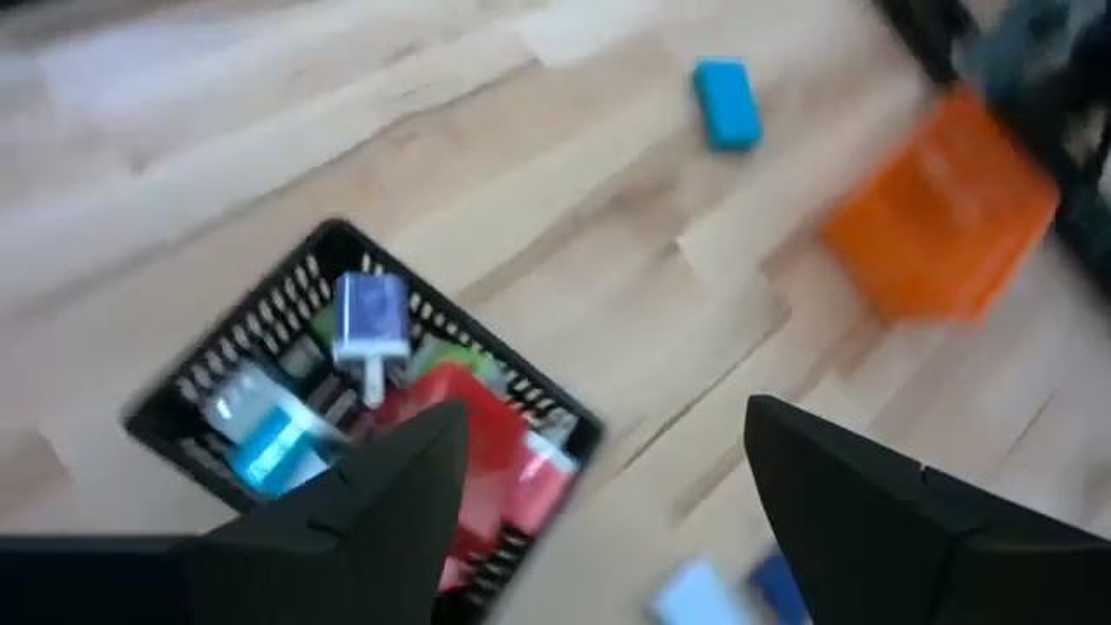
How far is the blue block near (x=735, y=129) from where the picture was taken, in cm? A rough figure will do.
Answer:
38 centimetres
